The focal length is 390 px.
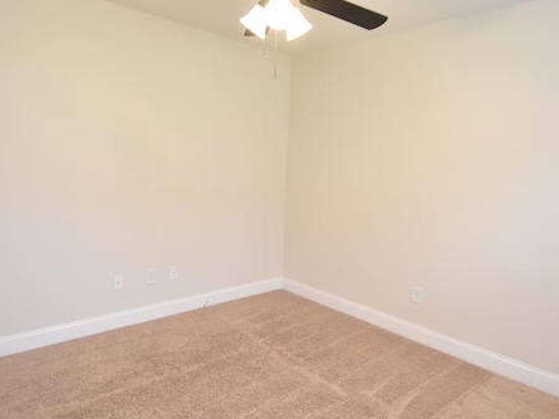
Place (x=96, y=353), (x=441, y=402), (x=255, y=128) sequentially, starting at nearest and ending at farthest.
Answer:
(x=441, y=402) → (x=96, y=353) → (x=255, y=128)

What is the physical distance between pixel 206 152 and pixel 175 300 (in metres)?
1.32

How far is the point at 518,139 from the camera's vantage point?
2.39 meters

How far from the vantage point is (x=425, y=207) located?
114 inches

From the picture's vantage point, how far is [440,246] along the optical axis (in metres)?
2.82

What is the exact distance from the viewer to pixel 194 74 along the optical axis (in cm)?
330

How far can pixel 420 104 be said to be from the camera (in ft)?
9.45

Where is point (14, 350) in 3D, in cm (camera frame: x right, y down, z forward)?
(-175, 94, 271)

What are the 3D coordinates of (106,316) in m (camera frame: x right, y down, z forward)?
(-1.32, 0.82, 3.08)

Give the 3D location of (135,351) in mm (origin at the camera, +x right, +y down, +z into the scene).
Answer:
(-992, 989, 2764)

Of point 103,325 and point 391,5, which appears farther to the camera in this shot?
point 103,325

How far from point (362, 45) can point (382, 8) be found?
2.33ft

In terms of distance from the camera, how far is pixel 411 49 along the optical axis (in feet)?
9.49

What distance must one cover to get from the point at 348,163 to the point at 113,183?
6.34 ft

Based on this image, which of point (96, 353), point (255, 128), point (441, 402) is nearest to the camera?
point (441, 402)

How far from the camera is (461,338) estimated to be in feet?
9.00

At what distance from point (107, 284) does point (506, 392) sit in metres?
2.90

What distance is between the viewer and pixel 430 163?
9.33 feet

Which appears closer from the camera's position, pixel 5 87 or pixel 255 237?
pixel 5 87

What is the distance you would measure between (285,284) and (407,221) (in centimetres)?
163

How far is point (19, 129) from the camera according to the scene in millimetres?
2613

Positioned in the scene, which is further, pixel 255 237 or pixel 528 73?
pixel 255 237

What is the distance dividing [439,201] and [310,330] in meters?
1.45
